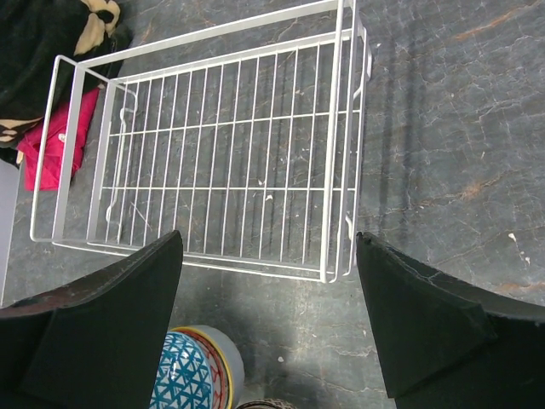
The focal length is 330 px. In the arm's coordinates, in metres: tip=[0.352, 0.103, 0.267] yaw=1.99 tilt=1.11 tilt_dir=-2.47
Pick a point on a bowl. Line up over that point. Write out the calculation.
Bowl: at (182, 385)
Where the gripper would land: (369, 253)
Error right in the picture ≈ -0.163 m
Error up in the picture ≈ -0.129 m
Picture right, in the arm's axes = (cos(yaw), sin(yaw)) = (cos(1.99), sin(1.99)) = (-0.407, 0.913)
Picture up, in the arm's axes = (-sin(yaw), cos(yaw)) = (-0.913, -0.407)
Move = error right × picture right + error up × picture up = -0.163 × (-0.407, 0.913) + (-0.129) × (-0.913, -0.407) = (0.184, -0.096) m
New position = tip + move = (0.352, 0.103) + (0.184, -0.096) = (0.536, 0.007) m
Length of the move = √(0.184² + (-0.096)²) = 0.208 m
Lined up before the move (within 0.02 m)? 0.208 ≥ 0.02, so no
